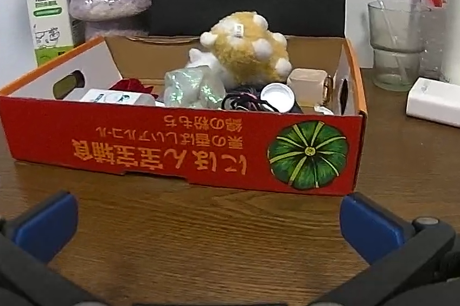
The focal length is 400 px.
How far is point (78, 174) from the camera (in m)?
0.35
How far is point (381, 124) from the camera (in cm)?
40.9
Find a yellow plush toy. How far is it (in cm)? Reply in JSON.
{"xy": [241, 47], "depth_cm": 35.7}
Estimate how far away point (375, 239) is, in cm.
10.4
